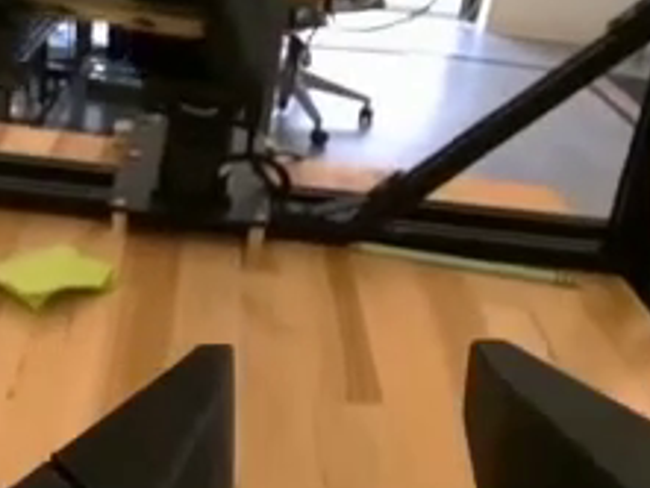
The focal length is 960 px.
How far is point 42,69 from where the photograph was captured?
3.084m

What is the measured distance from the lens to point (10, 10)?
0.695 feet

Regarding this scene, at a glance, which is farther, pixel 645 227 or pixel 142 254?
pixel 645 227

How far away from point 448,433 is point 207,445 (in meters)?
0.499

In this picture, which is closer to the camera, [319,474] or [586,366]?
[319,474]

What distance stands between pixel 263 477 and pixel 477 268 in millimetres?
332

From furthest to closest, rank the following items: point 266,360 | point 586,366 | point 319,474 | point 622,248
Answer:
point 622,248 > point 586,366 > point 266,360 > point 319,474

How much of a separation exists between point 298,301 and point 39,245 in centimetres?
19.5

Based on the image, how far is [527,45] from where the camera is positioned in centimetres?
505.2

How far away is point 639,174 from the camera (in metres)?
0.772

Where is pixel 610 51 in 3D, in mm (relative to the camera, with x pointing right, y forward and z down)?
(213, 724, -145)

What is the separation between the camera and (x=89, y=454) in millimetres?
76

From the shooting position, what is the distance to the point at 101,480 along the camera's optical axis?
0.071 metres

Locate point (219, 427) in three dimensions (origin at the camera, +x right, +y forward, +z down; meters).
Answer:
(-0.010, 0.087, 0.017)

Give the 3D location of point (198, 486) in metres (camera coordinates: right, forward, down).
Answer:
(-0.011, 0.079, 0.020)

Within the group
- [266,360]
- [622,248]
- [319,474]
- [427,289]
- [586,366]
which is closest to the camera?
[319,474]

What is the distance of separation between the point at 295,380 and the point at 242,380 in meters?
0.033

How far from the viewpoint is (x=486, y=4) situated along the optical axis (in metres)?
4.843

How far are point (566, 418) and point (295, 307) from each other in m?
0.590

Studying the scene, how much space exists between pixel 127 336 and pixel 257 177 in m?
0.238

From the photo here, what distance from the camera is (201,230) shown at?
2.476 feet

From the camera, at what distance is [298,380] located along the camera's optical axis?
591 mm
